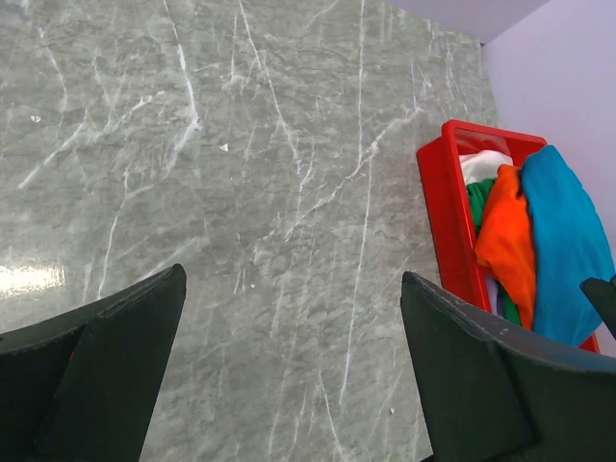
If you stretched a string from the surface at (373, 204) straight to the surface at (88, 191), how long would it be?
roughly 35.0 centimetres
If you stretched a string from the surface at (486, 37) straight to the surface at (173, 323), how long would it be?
roughly 90.3 centimetres
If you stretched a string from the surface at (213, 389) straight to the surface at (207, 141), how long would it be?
roughly 26.1 centimetres
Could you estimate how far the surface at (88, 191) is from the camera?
roughly 34.6 centimetres
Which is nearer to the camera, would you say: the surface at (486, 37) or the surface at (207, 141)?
the surface at (207, 141)
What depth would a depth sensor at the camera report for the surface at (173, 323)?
roughly 13.9 centimetres
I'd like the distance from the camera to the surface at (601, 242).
roughly 51.0 centimetres
